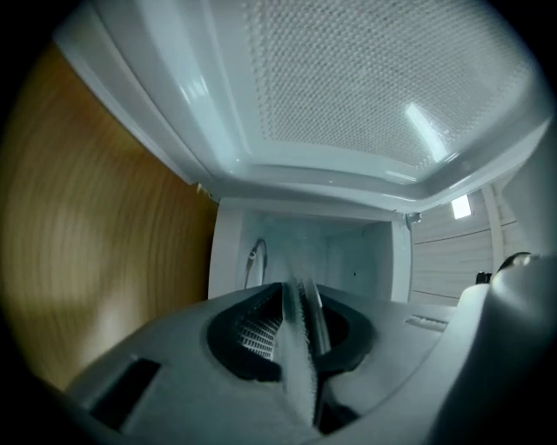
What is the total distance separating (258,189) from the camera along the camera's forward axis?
102 mm

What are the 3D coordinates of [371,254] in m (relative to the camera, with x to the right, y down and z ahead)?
(0.129, 0.047, 0.161)

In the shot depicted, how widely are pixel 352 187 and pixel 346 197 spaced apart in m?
0.02

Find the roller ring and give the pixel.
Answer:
(254,260)

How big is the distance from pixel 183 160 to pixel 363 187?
123 millimetres

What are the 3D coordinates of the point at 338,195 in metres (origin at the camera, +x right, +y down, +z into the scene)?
(0.047, -0.020, 0.099)

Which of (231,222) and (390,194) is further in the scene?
(231,222)

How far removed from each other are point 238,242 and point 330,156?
0.343 ft

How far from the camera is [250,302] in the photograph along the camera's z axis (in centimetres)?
7.6

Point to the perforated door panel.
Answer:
(374, 88)

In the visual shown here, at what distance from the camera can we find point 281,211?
0.13m

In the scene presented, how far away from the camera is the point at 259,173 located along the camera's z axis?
0.09 meters

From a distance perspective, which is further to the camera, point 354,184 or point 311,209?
point 311,209

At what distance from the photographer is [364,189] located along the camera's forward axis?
86mm

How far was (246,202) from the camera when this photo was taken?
0.12 meters

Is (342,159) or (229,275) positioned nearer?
(342,159)

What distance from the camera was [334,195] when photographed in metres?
0.10

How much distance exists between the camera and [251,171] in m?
0.09
